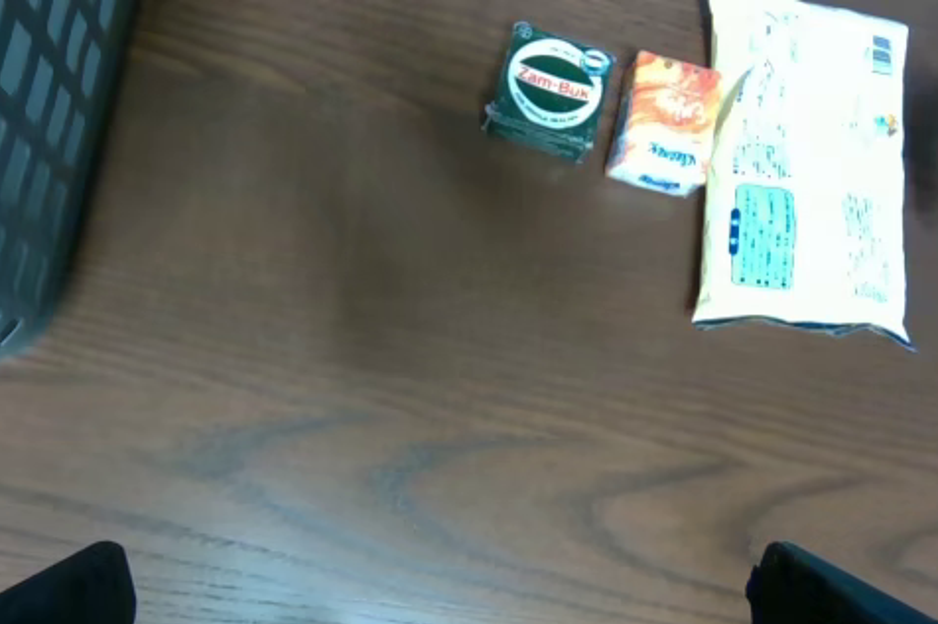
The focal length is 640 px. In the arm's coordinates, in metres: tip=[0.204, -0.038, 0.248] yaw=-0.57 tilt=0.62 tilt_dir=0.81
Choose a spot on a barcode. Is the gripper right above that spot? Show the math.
Barcode: at (879, 52)
Spot straight below the gripper: (369, 489)
Offset right in the picture ~ 0.293 m
Offset up in the picture ~ 0.258 m
Picture right, in the arm's axes = (cos(yaw), sin(yaw)) = (cos(-0.57), sin(-0.57)) = (0.842, -0.540)
Picture up, in the arm's axes = (-sin(yaw), cos(yaw)) = (0.540, 0.842)
Move = offset right * picture right + offset up * picture up = 0.293 * (0.842, -0.540) + 0.258 * (0.540, 0.842) = (0.386, 0.059) m
New position = tip + move = (0.204, -0.038) + (0.386, 0.059) = (0.590, 0.021) m
Length of the move = sqrt(0.386**2 + 0.059**2) = 0.390 m
Lined up (within 0.02 m)? 0.390 >= 0.02, so no
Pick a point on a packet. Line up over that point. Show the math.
Packet: at (806, 170)
Spot straight below the gripper: (369, 489)
Offset right in the picture ~ 0.243 m
Offset up in the picture ~ 0.182 m
Picture right, in the arm's axes = (cos(yaw), sin(yaw)) = (cos(-0.57), sin(-0.57)) = (0.842, -0.540)
Picture up, in the arm's axes = (-sin(yaw), cos(yaw)) = (0.540, 0.842)
Move = offset right * picture right + offset up * picture up = 0.243 * (0.842, -0.540) + 0.182 * (0.540, 0.842) = (0.303, 0.022) m
New position = tip + move = (0.204, -0.038) + (0.303, 0.022) = (0.507, -0.016) m
Length of the move = sqrt(0.303**2 + 0.022**2) = 0.304 m
Lined up to begin with (within 0.02 m)? 0.304 >= 0.02, so no
